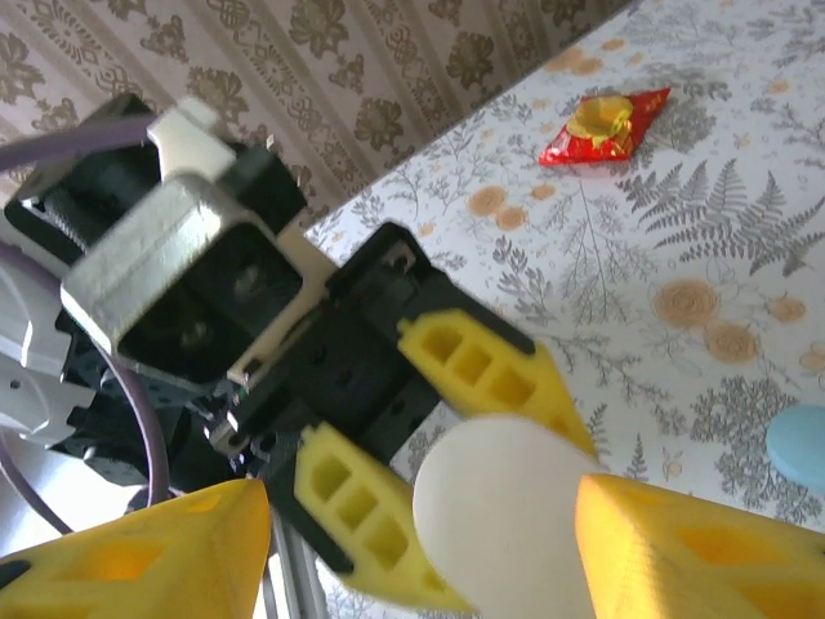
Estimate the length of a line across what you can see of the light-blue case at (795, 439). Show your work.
Physical span ~ 3.9 cm
Edges: (795, 405), (795, 481)
Span in pixels = 481 - 405 = 76 px
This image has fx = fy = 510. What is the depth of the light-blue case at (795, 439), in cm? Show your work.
Distance = focal length * physical span / span in pixels = 510 * 3.9 / 76 = 26.2 cm
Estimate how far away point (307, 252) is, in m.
0.162
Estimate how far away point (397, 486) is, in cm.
13.6
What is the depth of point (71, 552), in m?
0.065
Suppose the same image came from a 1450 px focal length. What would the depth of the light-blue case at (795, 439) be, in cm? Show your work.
Distance = focal length * physical span / span in pixels = 1450 * 3.9 / 76 = 74.4 cm
